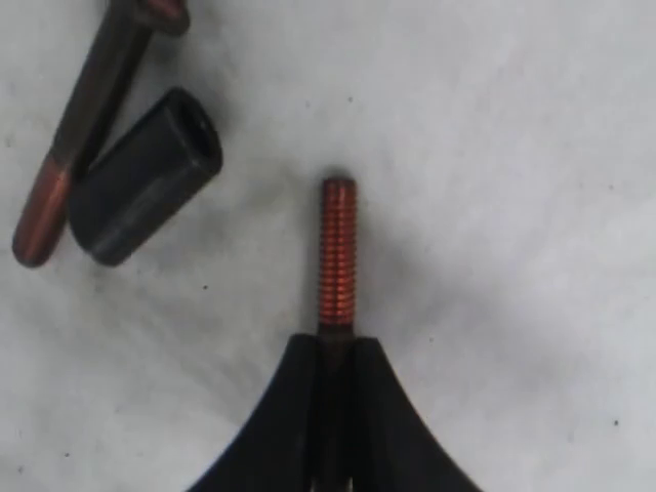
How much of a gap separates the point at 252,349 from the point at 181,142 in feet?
0.190

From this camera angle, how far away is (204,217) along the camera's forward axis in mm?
123

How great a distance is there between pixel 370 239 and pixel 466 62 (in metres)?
0.044

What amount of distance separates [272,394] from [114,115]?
0.071 m

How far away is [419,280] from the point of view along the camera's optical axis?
12.2 centimetres

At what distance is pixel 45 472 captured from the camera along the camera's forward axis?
0.490 ft

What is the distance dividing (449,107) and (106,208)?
0.077m

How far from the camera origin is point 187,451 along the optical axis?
0.144m

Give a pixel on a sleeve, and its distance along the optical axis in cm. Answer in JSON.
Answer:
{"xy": [144, 176], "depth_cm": 10.5}

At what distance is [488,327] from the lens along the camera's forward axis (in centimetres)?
12.5

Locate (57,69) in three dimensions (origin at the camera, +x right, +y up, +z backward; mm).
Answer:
(-62, 36, -118)

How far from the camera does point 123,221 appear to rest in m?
0.109

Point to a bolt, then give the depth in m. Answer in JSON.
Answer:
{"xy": [337, 251], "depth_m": 0.112}

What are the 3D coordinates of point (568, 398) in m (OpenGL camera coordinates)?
(0.060, -0.044, -0.128)

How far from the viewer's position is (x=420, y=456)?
7.8cm

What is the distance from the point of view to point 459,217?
117mm
